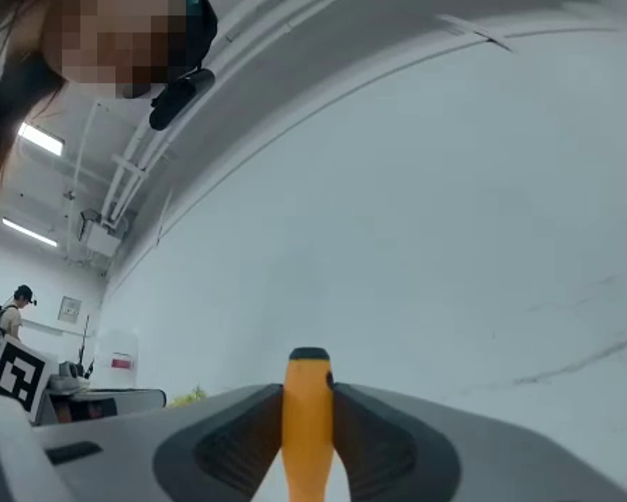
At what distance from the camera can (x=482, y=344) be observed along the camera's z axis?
22.9 centimetres

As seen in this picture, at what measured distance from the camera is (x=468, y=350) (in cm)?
23.6

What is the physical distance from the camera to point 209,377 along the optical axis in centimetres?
49.2

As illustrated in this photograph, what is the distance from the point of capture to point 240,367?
1.461 feet

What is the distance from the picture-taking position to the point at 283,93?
0.99m

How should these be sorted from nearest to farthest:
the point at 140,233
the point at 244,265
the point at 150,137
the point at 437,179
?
1. the point at 437,179
2. the point at 244,265
3. the point at 150,137
4. the point at 140,233

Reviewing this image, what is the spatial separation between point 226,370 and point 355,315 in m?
0.37

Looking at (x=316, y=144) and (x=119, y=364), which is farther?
(x=119, y=364)

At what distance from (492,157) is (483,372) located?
1.191 feet

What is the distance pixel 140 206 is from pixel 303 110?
237.8 centimetres

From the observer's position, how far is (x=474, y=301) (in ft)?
0.85

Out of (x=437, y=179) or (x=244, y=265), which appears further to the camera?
(x=244, y=265)

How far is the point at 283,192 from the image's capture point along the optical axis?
0.60 m

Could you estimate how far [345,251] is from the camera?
411 mm

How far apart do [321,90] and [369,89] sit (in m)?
0.29

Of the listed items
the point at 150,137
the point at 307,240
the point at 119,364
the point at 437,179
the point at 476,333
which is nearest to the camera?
the point at 476,333

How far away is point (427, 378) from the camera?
0.818 ft

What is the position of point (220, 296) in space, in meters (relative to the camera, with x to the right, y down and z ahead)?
(-0.276, 0.131, 0.588)

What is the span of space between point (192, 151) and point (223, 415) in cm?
202.9

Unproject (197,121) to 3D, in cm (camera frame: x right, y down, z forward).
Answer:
(-90.4, -105.8, 148.4)

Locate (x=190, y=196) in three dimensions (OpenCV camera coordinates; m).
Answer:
(-0.677, -0.318, 1.091)

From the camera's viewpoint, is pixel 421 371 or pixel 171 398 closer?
pixel 421 371

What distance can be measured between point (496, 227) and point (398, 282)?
0.18 metres
